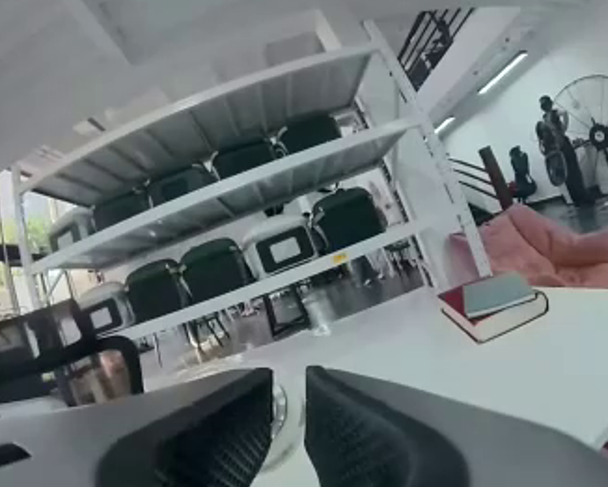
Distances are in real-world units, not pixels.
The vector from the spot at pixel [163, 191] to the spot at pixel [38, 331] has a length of 793 millimeters.
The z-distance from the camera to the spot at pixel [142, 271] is 1238 millimeters.
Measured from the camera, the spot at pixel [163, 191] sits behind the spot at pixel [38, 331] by 594 millimeters.
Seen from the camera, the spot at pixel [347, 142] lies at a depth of 1159 millimeters.
